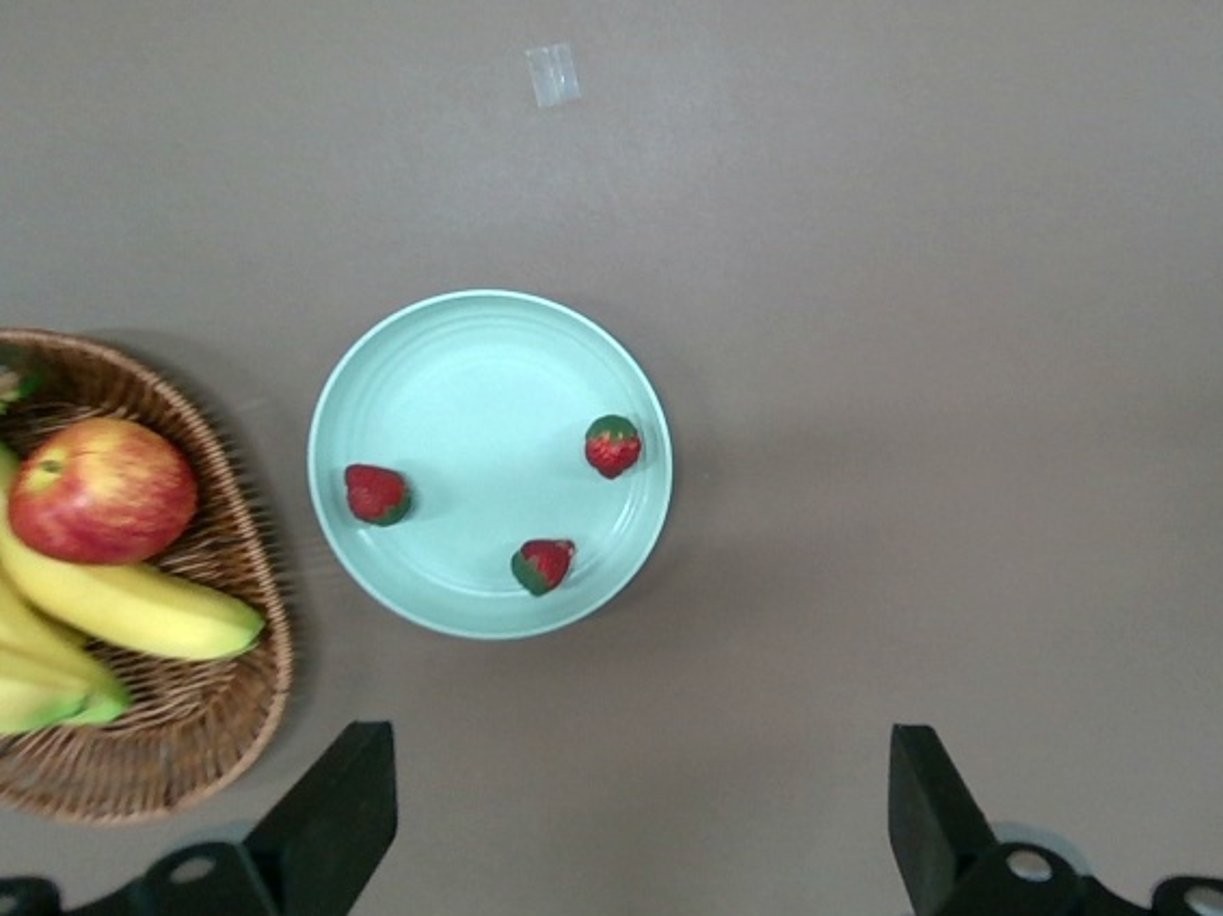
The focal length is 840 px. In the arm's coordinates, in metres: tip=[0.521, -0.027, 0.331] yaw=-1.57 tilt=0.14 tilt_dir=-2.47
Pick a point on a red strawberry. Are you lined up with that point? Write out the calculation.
Red strawberry: pixel (612, 439)
Spot straight below the gripper: (630, 431)
Gap right in the picture ≈ -0.010 m
Gap up in the picture ≈ -0.003 m
Picture right, in the arm's axes = (cos(yaw), sin(yaw)) = (cos(-1.57), sin(-1.57)) = (0.001, -1.000)
Picture up, in the arm's axes = (-sin(yaw), cos(yaw)) = (1.000, 0.001)
Move = gap right × picture right + gap up × picture up = -0.010 × (0.001, -1.000) + (-0.003) × (1.000, 0.001) = (-0.003, 0.010) m
Goal = tip + move = (0.521, -0.027) + (-0.003, 0.010) = (0.518, -0.017) m
Length of the move = √((-0.003)² + 0.010²) = 0.010 m
Lined up (within 0.02 m)? 0.010 < 0.02, so yes
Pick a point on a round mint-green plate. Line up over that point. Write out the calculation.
Round mint-green plate: pixel (472, 394)
Spot straight below the gripper: (630, 431)
Gap right in the picture ≈ -0.089 m
Gap up in the picture ≈ 0.020 m
Picture right, in the arm's axes = (cos(yaw), sin(yaw)) = (cos(-1.57), sin(-1.57)) = (0.001, -1.000)
Picture up, in the arm's axes = (-sin(yaw), cos(yaw)) = (1.000, 0.001)
Move = gap right × picture right + gap up × picture up = -0.089 × (0.001, -1.000) + 0.020 × (1.000, 0.001) = (0.020, 0.089) m
Goal = tip + move = (0.521, -0.027) + (0.020, 0.089) = (0.541, 0.062) m
Length of the move = √(0.020² + 0.089²) = 0.091 m
Lined up before the move (within 0.02 m)? 0.091 ≥ 0.02, so no
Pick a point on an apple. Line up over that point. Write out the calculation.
Apple: pixel (102, 493)
Spot straight below the gripper: (630, 431)
Gap right in the picture ≈ -0.257 m
Gap up in the picture ≈ -0.012 m
Picture right, in the arm's axes = (cos(yaw), sin(yaw)) = (cos(-1.57), sin(-1.57)) = (0.001, -1.000)
Picture up, in the arm's axes = (-sin(yaw), cos(yaw)) = (1.000, 0.001)
Move = gap right × picture right + gap up × picture up = -0.257 × (0.001, -1.000) + (-0.012) × (1.000, 0.001) = (-0.012, 0.257) m
Goal = tip + move = (0.521, -0.027) + (-0.012, 0.257) = (0.509, 0.230) m
Length of the move = √((-0.012)² + 0.257²) = 0.257 m
Lined up before the move (within 0.02 m)? 0.257 ≥ 0.02, so no
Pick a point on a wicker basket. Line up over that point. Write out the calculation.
Wicker basket: pixel (199, 720)
Spot straight below the gripper: (630, 431)
Gap right in the picture ≈ -0.257 m
Gap up in the picture ≈ -0.165 m
Picture right, in the arm's axes = (cos(yaw), sin(yaw)) = (cos(-1.57), sin(-1.57)) = (0.001, -1.000)
Picture up, in the arm's axes = (-sin(yaw), cos(yaw)) = (1.000, 0.001)
Move = gap right × picture right + gap up × picture up = -0.257 × (0.001, -1.000) + (-0.165) × (1.000, 0.001) = (-0.165, 0.257) m
Goal = tip + move = (0.521, -0.027) + (-0.165, 0.257) = (0.356, 0.230) m
Length of the move = √((-0.165)² + 0.257²) = 0.305 m
Lined up before the move (within 0.02 m)? 0.305 ≥ 0.02, so no
